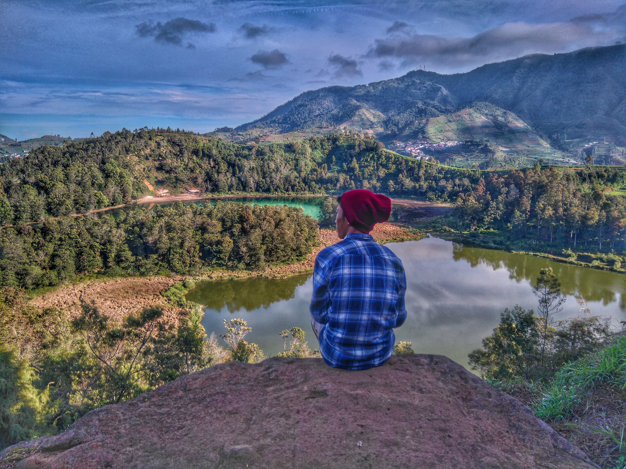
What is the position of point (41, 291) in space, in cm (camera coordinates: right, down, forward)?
(-1474, 311, 1783)

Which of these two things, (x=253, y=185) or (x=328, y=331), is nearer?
(x=328, y=331)

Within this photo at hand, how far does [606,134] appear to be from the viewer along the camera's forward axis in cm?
7094

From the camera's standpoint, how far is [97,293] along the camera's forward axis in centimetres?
1812

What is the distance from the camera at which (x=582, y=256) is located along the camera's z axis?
80.5 feet

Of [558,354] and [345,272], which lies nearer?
[345,272]

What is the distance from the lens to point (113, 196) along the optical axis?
4294 cm

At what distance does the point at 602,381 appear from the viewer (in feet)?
7.73

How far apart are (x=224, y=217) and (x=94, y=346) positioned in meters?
18.0

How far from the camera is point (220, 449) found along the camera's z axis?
60.9 inches

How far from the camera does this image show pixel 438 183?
4731 centimetres

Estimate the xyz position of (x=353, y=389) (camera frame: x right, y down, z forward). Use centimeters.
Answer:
(23, 88, 187)

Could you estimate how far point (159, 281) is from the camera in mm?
20469

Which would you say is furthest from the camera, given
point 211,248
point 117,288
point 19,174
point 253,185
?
point 253,185

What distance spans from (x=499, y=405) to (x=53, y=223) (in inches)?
979

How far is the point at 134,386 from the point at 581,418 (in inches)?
272

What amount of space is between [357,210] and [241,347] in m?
7.27

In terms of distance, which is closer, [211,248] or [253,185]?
[211,248]

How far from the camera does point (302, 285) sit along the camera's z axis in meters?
21.0

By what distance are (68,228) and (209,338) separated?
13.5 meters

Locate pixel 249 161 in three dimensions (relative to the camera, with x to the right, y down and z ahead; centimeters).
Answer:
(-1233, -1423, 6412)

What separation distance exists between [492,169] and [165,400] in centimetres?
5737

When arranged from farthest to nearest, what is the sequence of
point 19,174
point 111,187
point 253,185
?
point 253,185 → point 111,187 → point 19,174
